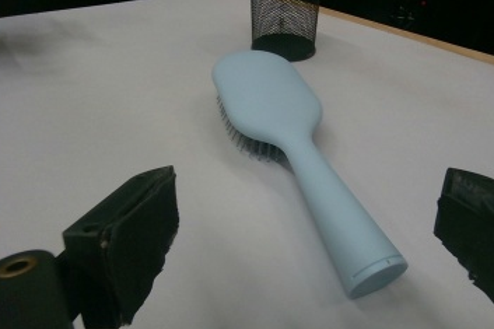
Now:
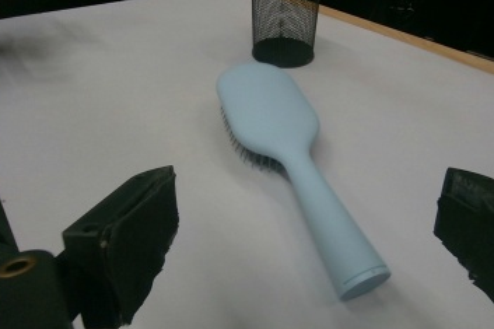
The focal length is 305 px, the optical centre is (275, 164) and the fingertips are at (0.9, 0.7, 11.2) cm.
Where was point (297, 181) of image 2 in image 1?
[300, 169]
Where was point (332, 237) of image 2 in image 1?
[339, 225]
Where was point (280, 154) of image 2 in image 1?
[281, 141]
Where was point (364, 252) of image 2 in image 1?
[376, 241]
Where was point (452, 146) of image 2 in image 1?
[462, 137]
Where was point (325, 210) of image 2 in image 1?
[331, 197]
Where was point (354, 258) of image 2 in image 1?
[365, 247]
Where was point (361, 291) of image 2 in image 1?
[373, 287]
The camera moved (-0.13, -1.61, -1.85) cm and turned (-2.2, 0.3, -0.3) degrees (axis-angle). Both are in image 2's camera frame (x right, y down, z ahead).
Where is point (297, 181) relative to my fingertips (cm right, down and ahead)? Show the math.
Same point in image 1: (300, 169)
Lens distortion: small
Corrected for the turn = (300, 169) rotated by (2.2, -0.3, 0.3) degrees = (298, 157)
Shift in y = 157 − 181 = -24 px
Pixels from centre = 157 − 164 = -7 px
Depth = (focal length × move down − pixels from centre × move ahead) ÷ shift = (305 × (-1.61) − (-7) × (-1.85)) ÷ (-24) = (-491.05 − 12.95) ÷ (-24) = -504 ÷ (-24) = 21.0 cm
Right of the camera = (x − centre x) × depth ÷ focal length = (297 − 275) × 21.0 ÷ 305 = 1.5 cm
Down from the camera = (y − centre y) × depth ÷ focal length = (181 − 164) × 21.0 ÷ 305 = 1.2 cm
Offset = (right, down, depth) − fingertips = (1.5, 1.2, 21.0) − (0.9, 0.7, 11.2) = (0.6, 0.5, 9.8) cm
Between the fingers? no
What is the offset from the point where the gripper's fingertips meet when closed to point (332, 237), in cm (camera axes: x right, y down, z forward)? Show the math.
Same point in image 1: (339, 225)
Lens distortion: small
Corrected for the turn = (339, 225) rotated by (2.2, -0.3, 0.3) degrees = (337, 213)
Shift in y = 213 − 237 = -24 px
Pixels from centre = 213 − 164 = 49 px
Depth = (focal length × move down − pixels from centre × move ahead) ÷ shift = (305 × (-1.61) − 49 × (-1.85)) ÷ (-24) = (-491.05 − (-90.65)) ÷ (-24) = -400.4 ÷ (-24) = 16.7 cm
Right of the camera = (x − centre x) × depth ÷ focal length = (332 − 275) × 16.7 ÷ 305 = 3.1 cm
Down from the camera = (y − centre y) × depth ÷ focal length = (237 − 164) × 16.7 ÷ 305 = 4.0 cm
Offset = (right, down, depth) − fingertips = (3.1, 4.0, 16.7) − (0.9, 0.7, 11.2) = (2.2, 3.3, 5.5) cm
Between the fingers? no
